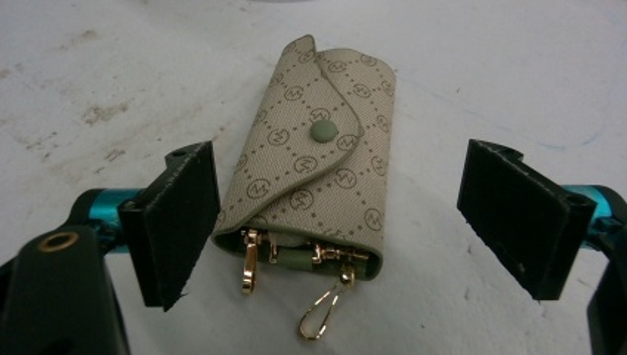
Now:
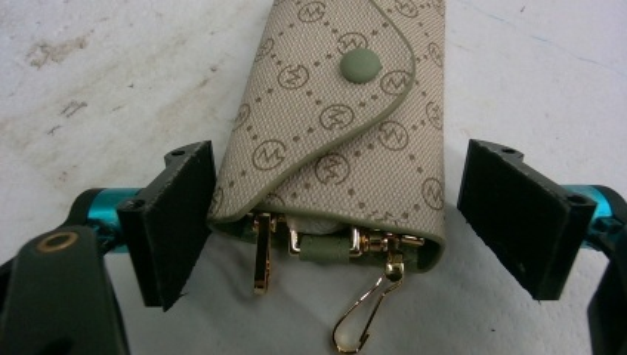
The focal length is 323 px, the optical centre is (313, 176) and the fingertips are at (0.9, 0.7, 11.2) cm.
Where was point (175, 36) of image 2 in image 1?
[194, 104]
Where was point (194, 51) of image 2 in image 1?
[208, 115]
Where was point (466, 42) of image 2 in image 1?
[414, 113]
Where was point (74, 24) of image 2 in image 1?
[120, 93]
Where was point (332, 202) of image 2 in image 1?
[300, 221]
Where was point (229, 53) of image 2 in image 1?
[234, 118]
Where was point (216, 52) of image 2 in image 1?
[225, 116]
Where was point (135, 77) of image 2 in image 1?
[162, 133]
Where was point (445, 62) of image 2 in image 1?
[394, 128]
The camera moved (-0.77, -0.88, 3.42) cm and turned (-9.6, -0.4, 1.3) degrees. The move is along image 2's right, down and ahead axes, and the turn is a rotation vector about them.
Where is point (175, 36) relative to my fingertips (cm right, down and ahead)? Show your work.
In image 1: (194, 104)
Lens distortion: small, but there's too little parallax to triangulate reliably
Depth: about 12.8 cm
Right of the camera = (x - centre x) * depth / focal length = (175 - 313) * 12.8 / 323 = -5.5 cm
Down from the camera = (y - centre y) * depth / focal length = (36 - 176) * 12.8 / 323 = -5.5 cm
From the fingertips = (right, down, depth) - fingertips = (-5.5, -5.5, 12.8) - (0.9, 0.7, 11.2) = (-6.4, -6.2, 1.6) cm
Is that point where the fingertips would close? no
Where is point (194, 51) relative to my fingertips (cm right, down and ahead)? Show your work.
In image 1: (208, 115)
Lens distortion: small
Without the rotation = (208, 115) rotated by (9.6, 0.4, -1.3) degrees = (204, 59)
Shift in x = 204 - 194 = 10 px
Pixels from centre = 204 - 313 = -109 px
Depth = (focal length * move right - pixels from centre * move ahead) / shift = (323 * (-0.77) - (-109) * 3.42) / 10 = (-248.71 - (-372.78)) / 10 = 124.07 / 10 = 12.4 cm
Right of the camera = (x - centre x) * depth / focal length = (194 - 313) * 12.4 / 323 = -4.6 cm
Down from the camera = (y - centre y) * depth / focal length = (51 - 176) * 12.4 / 323 = -4.8 cm
From the fingertips = (right, down, depth) - fingertips = (-4.6, -4.8, 12.4) - (0.9, 0.7, 11.2) = (-5.5, -5.5, 1.2) cm
Is that point where the fingertips would close? no
